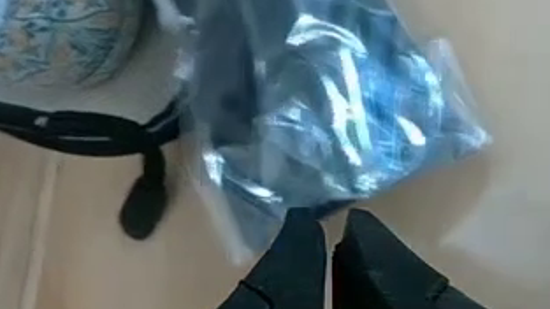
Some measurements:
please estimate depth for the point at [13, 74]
About 6.4 inches
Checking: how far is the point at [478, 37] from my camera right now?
About 5.7 inches
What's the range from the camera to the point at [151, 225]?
About 7.0 inches
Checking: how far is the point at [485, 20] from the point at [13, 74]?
About 5.1 inches
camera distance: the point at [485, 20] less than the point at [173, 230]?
Yes
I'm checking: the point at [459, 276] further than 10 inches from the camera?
No
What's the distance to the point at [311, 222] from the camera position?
About 3.8 inches
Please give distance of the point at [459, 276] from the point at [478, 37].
About 2.4 inches
